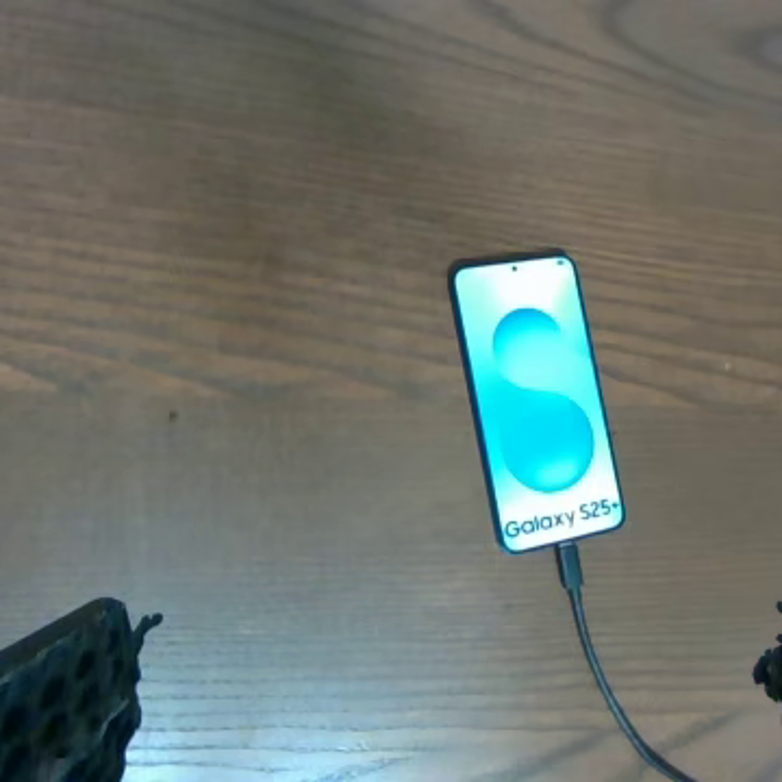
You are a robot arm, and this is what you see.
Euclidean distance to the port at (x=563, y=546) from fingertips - 30.1cm
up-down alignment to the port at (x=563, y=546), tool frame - down by 17.3cm
